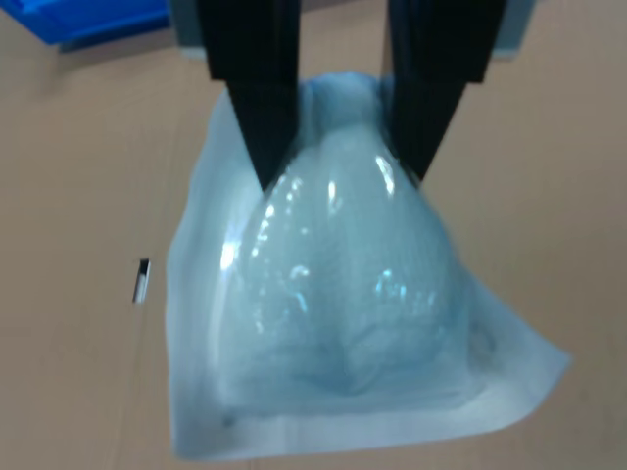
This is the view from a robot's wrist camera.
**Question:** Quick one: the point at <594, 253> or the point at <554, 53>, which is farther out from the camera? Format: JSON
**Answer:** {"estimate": "point at <554, 53>"}

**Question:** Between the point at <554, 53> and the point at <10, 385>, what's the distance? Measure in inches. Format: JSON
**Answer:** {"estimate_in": 14.5}

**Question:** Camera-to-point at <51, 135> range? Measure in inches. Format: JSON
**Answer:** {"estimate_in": 17.9}

